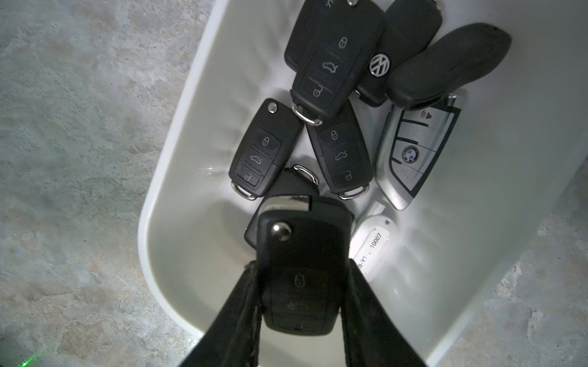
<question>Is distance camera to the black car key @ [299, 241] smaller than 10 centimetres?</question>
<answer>yes</answer>
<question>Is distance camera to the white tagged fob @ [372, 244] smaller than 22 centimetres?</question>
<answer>yes</answer>
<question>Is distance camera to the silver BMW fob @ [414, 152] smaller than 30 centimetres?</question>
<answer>yes</answer>
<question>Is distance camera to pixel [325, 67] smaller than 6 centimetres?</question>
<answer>no</answer>
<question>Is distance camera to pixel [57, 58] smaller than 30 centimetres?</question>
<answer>yes</answer>
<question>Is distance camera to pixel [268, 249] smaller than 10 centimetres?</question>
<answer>yes</answer>
